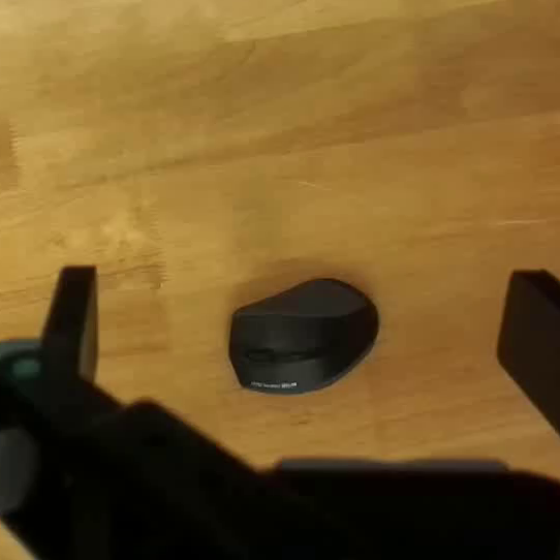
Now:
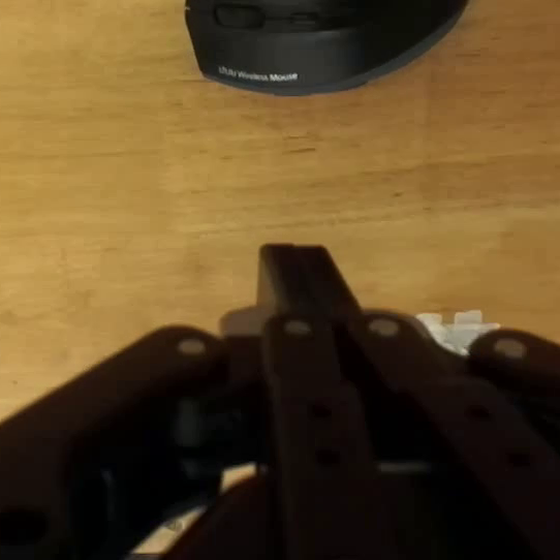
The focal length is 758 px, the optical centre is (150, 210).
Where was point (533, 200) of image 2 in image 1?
[441, 437]
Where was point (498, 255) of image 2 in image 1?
hidden
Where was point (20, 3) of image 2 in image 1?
[135, 357]
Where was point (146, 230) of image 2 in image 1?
hidden
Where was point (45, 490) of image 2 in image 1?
on the gripper
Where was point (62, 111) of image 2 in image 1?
hidden
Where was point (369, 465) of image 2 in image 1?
on the gripper
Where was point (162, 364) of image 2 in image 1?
on the gripper
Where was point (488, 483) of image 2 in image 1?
on the gripper
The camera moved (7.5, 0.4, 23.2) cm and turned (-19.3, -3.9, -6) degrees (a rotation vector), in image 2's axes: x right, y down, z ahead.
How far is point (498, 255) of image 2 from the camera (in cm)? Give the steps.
Same point in image 1: hidden, so can't triangulate
Depth ~ 34.3 cm
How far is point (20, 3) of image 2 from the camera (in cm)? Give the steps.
Same point in image 1: (135, 357)
Lens distortion: small
Corrected for the turn = (135, 357) rotated by (19.3, 3.9, 6) degrees = (185, 100)
Shift in x = 185 - 20 = 165 px
Pixels from centre = 185 - 150 = 35 px
Depth = (focal length * move right - pixels from centre * move ahead) / shift = (758 * 7.5 - 35 * 23.2) / 165 = (5685 - 812) / 165 = 4873 / 165 = 29.5 cm
